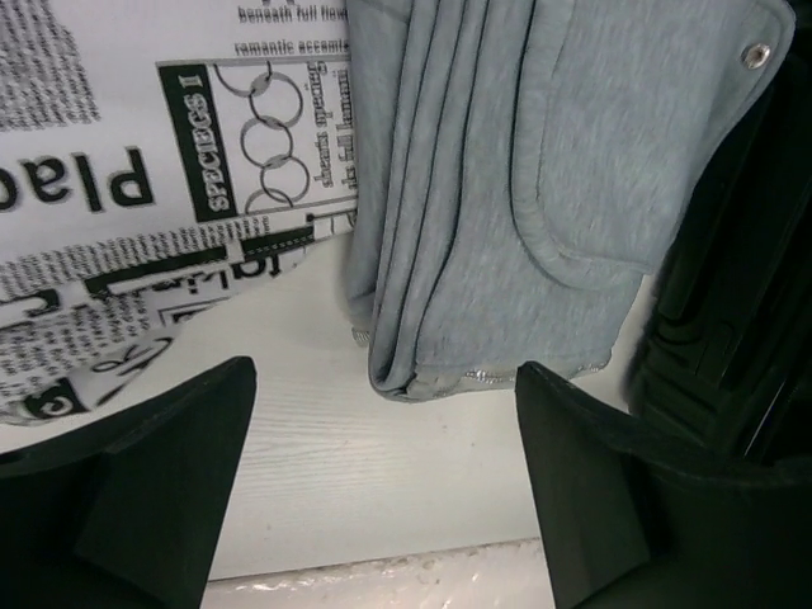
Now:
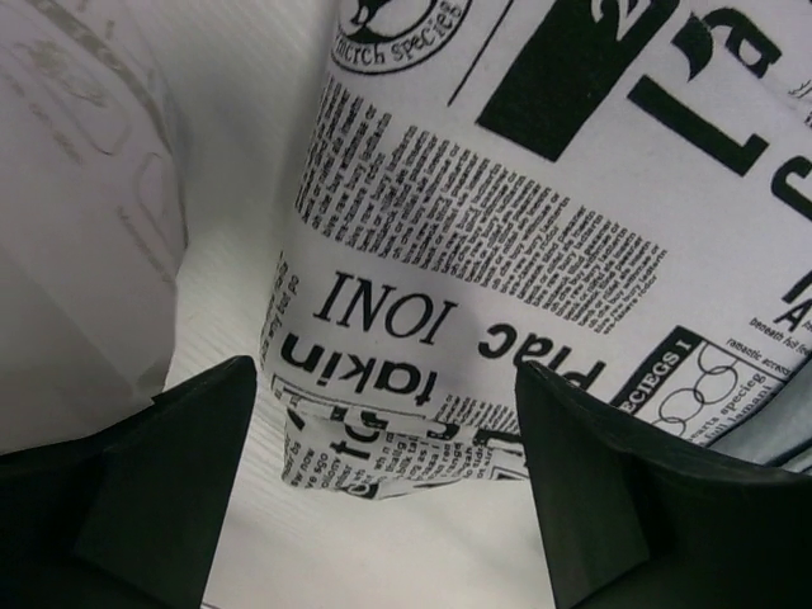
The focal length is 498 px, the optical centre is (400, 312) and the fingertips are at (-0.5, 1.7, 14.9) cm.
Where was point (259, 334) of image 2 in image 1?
out of view
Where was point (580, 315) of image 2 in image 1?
[48, 116]
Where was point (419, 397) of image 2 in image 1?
out of view
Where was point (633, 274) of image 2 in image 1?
[40, 39]
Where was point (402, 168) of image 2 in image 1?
out of view
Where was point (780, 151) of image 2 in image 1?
out of view
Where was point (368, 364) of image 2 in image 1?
out of view
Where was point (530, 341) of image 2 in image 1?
[33, 170]
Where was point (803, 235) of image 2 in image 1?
out of view
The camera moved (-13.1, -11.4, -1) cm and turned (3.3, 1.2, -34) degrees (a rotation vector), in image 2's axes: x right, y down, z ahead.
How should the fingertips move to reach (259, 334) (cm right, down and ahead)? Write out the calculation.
Match in image 1: out of view, so can't triangulate
Estimated depth: about 19.1 cm
Right of the camera = (x - centre x) * depth / focal length = (259 - 400) * 19.1 / 498 = -5.4 cm
Down from the camera = (y - centre y) * depth / focal length = (334 - 312) * 19.1 / 498 = 0.8 cm
From the fingertips = (right, down, depth) - fingertips = (-5.4, 0.8, 19.1) - (-0.5, 1.7, 14.9) = (-4.9, -0.9, 4.2) cm
Would closing now pinch that exact spot? no
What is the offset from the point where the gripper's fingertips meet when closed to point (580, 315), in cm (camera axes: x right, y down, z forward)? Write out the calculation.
Match in image 1: (48, 116)
Lens distortion: small
With the camera's turn undone = (48, 116) rotated by (-3.3, -1.2, 34) degrees = (203, -17)
Shift in x = 203 - 580 = -377 px
Pixels from centre = 203 - 400 = -197 px
Depth = (focal length * move right - pixels from centre * move ahead) / shift = (498 * (-13.1) - (-197) * (-1)) / (-377) = (-6523.8 - 197) / (-377) = -6720.8 / (-377) = 17.8 cm
Right of the camera = (x - centre x) * depth / focal length = (580 - 400) * 17.8 / 498 = 6.4 cm
Down from the camera = (y - centre y) * depth / focal length = (315 - 312) * 17.8 / 498 = 0.1 cm
From the fingertips = (right, down, depth) - fingertips = (6.4, 0.1, 17.8) - (-0.5, 1.7, 14.9) = (6.9, -1.6, 2.9) cm
Would closing now pinch that exact spot? no
